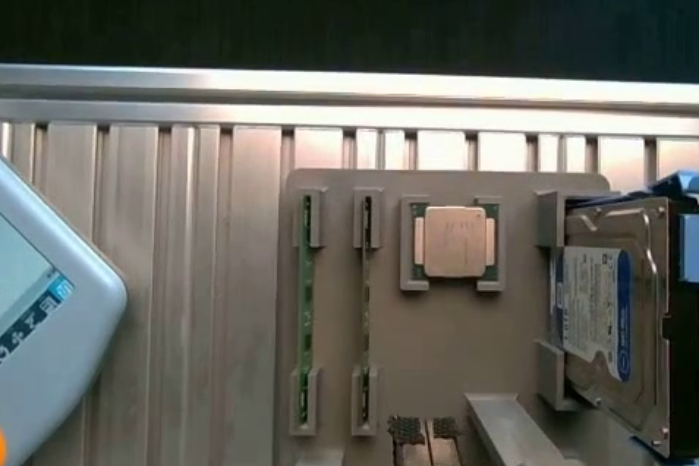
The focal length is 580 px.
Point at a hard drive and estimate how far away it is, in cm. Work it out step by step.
Position in the image: (638, 304)
Edge pixels: (634, 436), (642, 197)
Size in the image = sqrt((642 - 634)^2 + (436 - 197)^2) = 239 px
Physical size ≈ 10.2 cm
Depth = focal length * physical size / size in the image = 580 * 10.2 / 239 = 24.8 cm
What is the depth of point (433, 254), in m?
0.353
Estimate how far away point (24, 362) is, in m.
0.328
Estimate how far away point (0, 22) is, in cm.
119.1
